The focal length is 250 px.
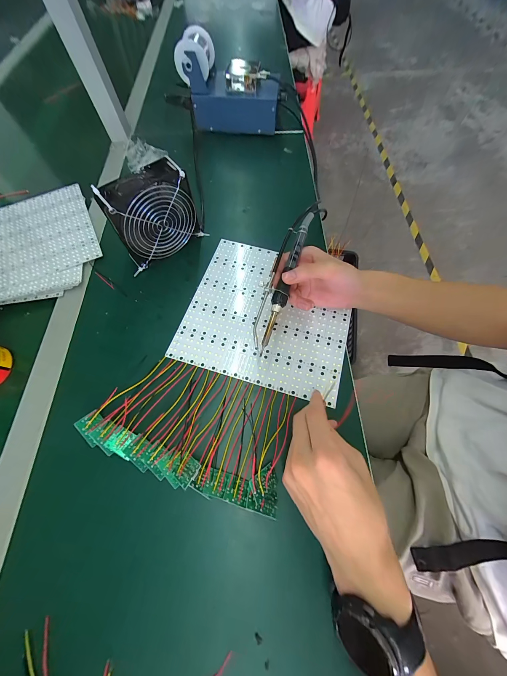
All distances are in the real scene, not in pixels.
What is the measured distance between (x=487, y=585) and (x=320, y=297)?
1.396 ft

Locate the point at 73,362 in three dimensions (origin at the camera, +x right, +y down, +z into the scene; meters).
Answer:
(-0.255, 0.035, 0.350)

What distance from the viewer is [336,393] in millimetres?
325

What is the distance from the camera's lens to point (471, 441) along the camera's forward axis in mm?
374

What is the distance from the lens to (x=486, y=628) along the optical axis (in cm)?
30.6

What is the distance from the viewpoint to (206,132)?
54.7 centimetres

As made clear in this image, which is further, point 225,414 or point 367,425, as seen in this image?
point 367,425

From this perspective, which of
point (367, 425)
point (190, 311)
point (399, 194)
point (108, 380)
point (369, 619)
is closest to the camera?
point (369, 619)

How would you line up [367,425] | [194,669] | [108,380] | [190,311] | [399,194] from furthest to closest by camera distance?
[399,194], [367,425], [190,311], [108,380], [194,669]

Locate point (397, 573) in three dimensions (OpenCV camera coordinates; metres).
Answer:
(0.111, 0.182, 0.196)

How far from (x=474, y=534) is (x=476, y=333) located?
0.856 feet

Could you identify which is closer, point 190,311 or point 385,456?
point 190,311

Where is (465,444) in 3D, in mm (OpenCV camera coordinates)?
(315, 158, 375)

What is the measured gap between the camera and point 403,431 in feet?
1.387

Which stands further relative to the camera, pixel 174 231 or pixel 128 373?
pixel 174 231

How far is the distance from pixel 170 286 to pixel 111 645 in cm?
40.1

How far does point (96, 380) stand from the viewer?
33.6 centimetres

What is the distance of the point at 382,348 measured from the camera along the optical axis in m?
1.117

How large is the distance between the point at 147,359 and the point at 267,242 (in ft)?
0.999

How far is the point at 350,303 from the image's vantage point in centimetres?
35.9

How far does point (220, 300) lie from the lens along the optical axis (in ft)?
1.263

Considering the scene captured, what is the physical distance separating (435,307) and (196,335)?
336mm

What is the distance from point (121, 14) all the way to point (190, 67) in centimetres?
98.2
